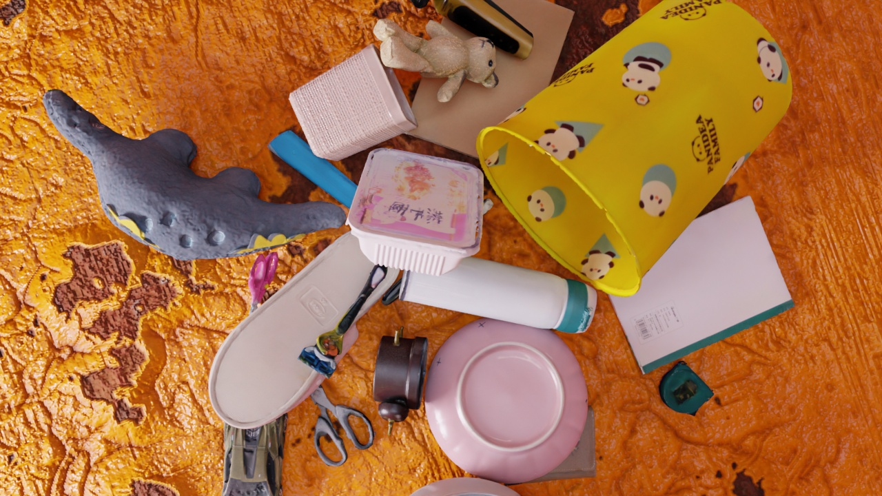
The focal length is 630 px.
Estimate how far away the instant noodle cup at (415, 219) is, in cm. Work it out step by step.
Edges: (347, 215), (483, 214)
True size parallel to the image plane ≈ 15.0 cm
Apparent size = √((483 − 347)² + (215 − 214)²) = 136 px
Depth = focal length × true size ÷ apparent size = 630 × 15.0 ÷ 136 = 69.5 cm
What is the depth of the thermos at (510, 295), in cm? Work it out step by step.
Edges: (404, 272), (595, 311)
True size parallel to the image plane ≈ 22.4 cm
Apparent size = √((595 − 404)² + (311 − 272)²) = 195 px
Depth = focal length × true size ÷ apparent size = 630 × 22.4 ÷ 195 = 72.4 cm
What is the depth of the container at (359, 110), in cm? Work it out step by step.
Edges: (301, 129), (400, 84)
True size parallel to the image plane ≈ 12.2 cm
Apparent size = √((400 − 301)² + (129 − 84)²) = 109 px
Depth = focal length × true size ÷ apparent size = 630 × 12.2 ÷ 109 = 70.5 cm
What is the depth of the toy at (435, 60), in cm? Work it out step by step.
Edges: (374, 35), (496, 76)
True size parallel to the image plane ≈ 14.1 cm
Apparent size = √((496 − 374)² + (76 − 35)²) = 129 px
Depth = focal length × true size ÷ apparent size = 630 × 14.1 ÷ 129 = 68.9 cm
